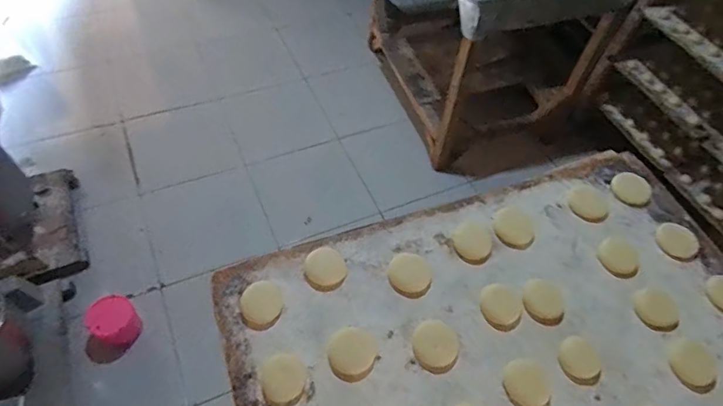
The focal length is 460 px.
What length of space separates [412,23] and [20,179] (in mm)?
1861

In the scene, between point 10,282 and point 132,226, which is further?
point 132,226

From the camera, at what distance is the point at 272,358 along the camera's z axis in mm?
468

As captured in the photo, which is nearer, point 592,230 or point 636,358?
point 636,358

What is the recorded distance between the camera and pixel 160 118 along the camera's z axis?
1914mm

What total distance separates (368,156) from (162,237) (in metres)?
0.891

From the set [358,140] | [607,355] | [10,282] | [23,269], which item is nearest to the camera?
[607,355]

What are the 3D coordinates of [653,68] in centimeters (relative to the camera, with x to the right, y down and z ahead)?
(110.2, -50.8, 173.2)

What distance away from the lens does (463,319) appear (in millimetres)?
505

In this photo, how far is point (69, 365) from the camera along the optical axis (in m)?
1.282

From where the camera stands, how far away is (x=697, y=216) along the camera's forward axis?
1.594 metres

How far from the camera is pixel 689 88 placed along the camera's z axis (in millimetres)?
1668

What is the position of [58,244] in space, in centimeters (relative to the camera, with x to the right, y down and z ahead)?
(-97.2, 13.3, 147.2)

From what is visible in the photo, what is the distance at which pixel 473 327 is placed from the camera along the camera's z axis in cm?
50.0

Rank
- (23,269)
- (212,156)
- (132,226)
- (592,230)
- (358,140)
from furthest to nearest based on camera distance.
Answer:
1. (358,140)
2. (212,156)
3. (132,226)
4. (23,269)
5. (592,230)

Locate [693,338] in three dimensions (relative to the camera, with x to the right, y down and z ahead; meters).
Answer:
(0.372, 0.152, 0.514)

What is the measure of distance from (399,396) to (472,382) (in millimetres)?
78

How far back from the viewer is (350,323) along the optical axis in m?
0.496

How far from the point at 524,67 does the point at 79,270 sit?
6.042 feet

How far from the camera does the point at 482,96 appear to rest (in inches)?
80.32

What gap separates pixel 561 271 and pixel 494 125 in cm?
159.6

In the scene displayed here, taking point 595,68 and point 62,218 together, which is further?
point 595,68

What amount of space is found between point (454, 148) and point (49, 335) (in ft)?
4.870
